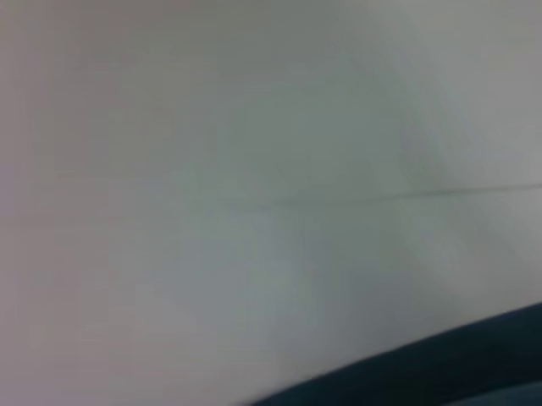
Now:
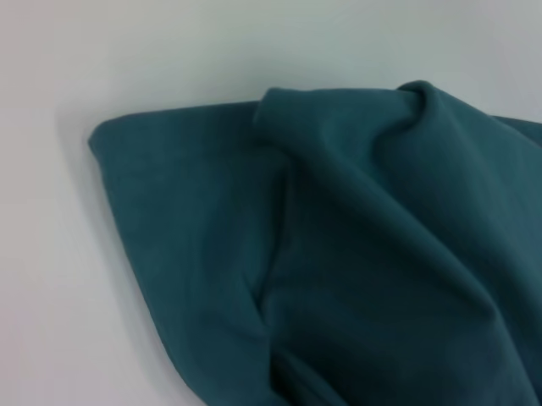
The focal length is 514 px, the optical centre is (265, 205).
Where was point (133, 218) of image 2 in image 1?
out of view
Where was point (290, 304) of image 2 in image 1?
out of view
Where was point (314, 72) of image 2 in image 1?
[263, 360]
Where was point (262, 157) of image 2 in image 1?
out of view
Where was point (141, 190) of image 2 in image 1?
out of view
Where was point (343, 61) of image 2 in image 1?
[286, 338]
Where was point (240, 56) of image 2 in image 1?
[196, 374]
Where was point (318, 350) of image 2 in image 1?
out of view
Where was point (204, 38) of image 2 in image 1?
[163, 372]
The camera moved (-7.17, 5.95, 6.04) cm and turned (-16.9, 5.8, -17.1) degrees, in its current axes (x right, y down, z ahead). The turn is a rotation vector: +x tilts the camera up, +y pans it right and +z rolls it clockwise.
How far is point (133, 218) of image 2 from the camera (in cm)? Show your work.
In image 1: out of view, so can't triangulate
Depth by eye ~ 19.3 cm
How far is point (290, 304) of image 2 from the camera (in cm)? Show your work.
In image 1: out of view, so can't triangulate
Depth by eye ~ 21.1 cm
